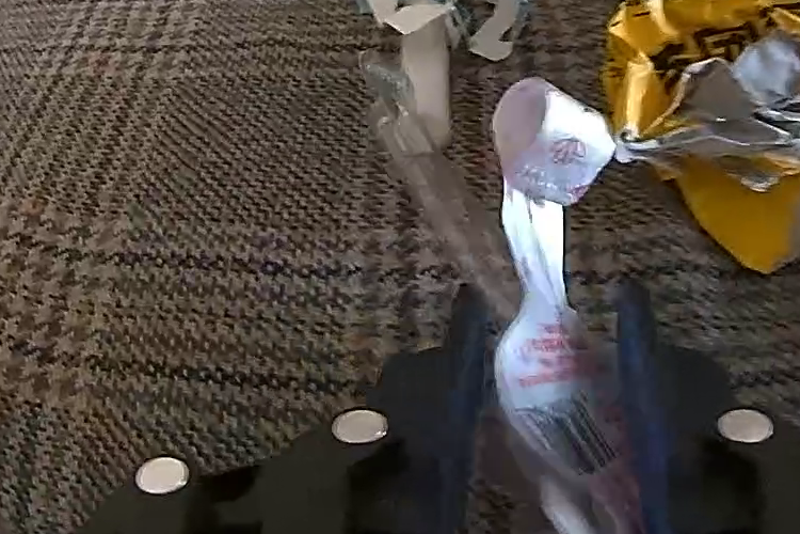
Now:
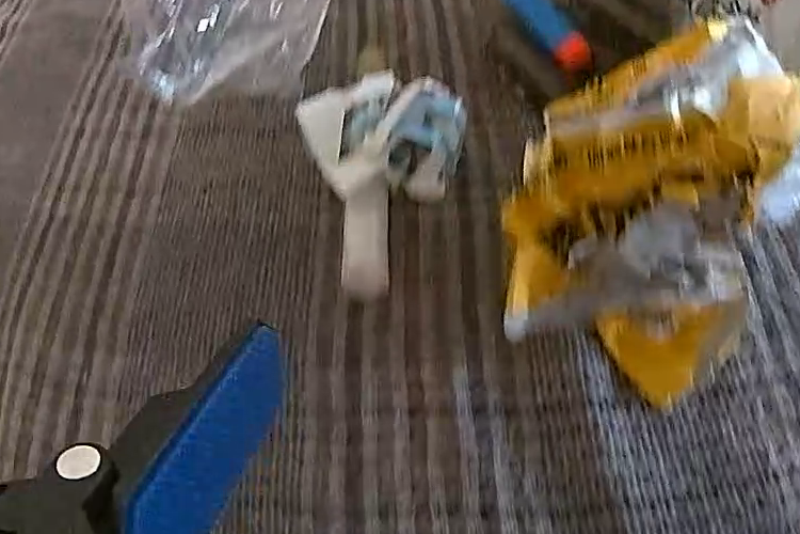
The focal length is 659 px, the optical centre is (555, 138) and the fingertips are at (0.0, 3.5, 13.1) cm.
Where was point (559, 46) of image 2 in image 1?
out of view
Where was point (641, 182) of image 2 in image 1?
[749, 11]
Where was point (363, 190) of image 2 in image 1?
[423, 41]
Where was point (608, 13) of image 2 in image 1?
out of view
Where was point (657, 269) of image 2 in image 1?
[762, 107]
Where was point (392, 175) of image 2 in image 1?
[453, 31]
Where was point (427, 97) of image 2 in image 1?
out of view
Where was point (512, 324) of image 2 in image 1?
[626, 142]
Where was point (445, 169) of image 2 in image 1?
[510, 30]
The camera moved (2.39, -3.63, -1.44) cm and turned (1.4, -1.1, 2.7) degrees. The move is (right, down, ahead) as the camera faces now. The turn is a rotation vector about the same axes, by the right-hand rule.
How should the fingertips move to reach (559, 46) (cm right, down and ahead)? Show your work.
Match in image 1: out of view, so can't triangulate
Estimated depth ≈ 23.0 cm
Right of the camera = (x - centre x) × depth / focal length = (559 - 555) × 23.0 / 659 = 0.1 cm
Down from the camera = (y - centre y) × depth / focal length = (46 - 138) × 23.0 / 659 = -3.2 cm
Offset = (right, down, depth) - fingertips = (0.1, -3.2, 23.0) - (0.0, 3.5, 13.1) = (0.1, -6.7, 9.9) cm
If I closed now, would that point be between the fingertips? no
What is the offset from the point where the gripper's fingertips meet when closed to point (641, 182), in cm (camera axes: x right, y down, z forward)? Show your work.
Match in image 1: (749, 11)
Lens distortion: small
Corrected for the turn = (749, 11) rotated by (-1.4, 1.1, -2.7) degrees = (756, 18)
Parallax in y = 18 - 182 = -164 px
Pixels from centre = 18 - 138 = -120 px
Depth = (focal length × move down - pixels from centre × move ahead) / parallax = (659 × (-3.63) - (-120) × (-1.44)) / (-164) = (-2392.17 - 172.8) / (-164) = -2564.97 / (-164) = 15.6 cm
Right of the camera = (x - centre x) × depth / focal length = (641 - 555) × 15.6 / 659 = 2.0 cm
Down from the camera = (y - centre y) × depth / focal length = (182 - 138) × 15.6 / 659 = 1.0 cm
Offset = (right, down, depth) - fingertips = (2.0, 1.0, 15.6) - (0.0, 3.5, 13.1) = (2.0, -2.5, 2.5) cm
If I closed now, would that point be between the fingertips? no
